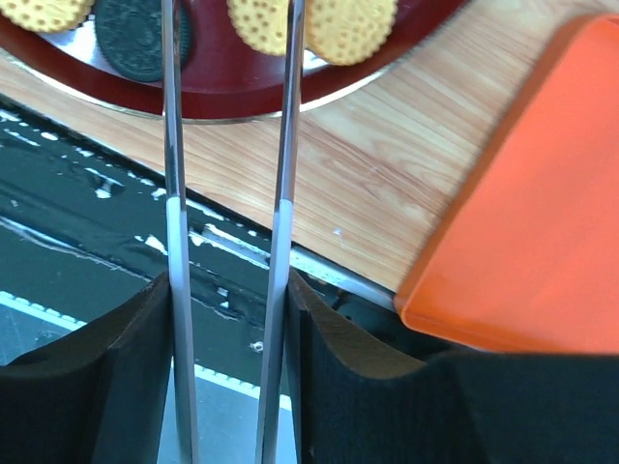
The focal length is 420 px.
Is 'go right' good advice for getting the gripper to the golden cookie at (39,21), judging by the camera view?

no

If this photo were printed and then turned round through a half circle, which side would the golden cookie at (39,21) be on, right or left?

right

